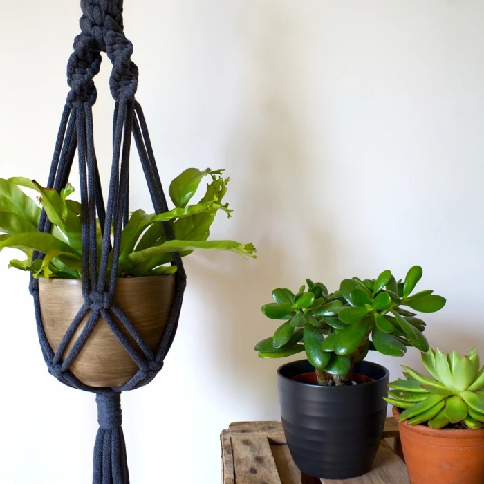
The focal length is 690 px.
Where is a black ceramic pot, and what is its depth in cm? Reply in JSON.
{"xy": [332, 420], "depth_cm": 77.3}
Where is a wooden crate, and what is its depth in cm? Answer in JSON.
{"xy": [278, 465], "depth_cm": 85.7}
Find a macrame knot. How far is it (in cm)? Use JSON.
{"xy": [109, 411], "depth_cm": 80.2}
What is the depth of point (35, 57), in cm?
98.9
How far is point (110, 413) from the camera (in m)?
0.802
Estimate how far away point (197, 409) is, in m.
1.026
